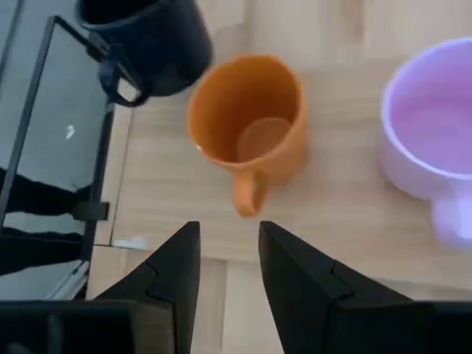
Q: Is the strip of image to the left of the purple mug located at column 452, row 117 narrower than the strip to its right?
A: No.
Q: When swapping the orange mug located at column 251, row 117 and the purple mug located at column 452, row 117, which object travels toward the left of the frame: the purple mug located at column 452, row 117 or the orange mug located at column 251, row 117?
A: The purple mug.
